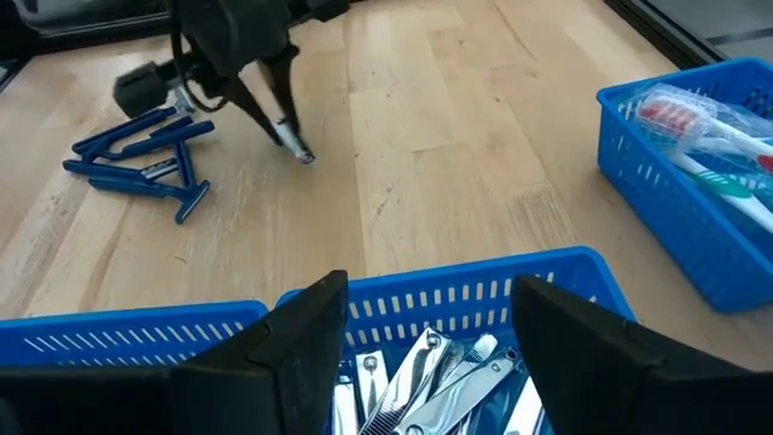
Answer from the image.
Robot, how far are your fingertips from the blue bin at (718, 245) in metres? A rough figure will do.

0.17 meters.

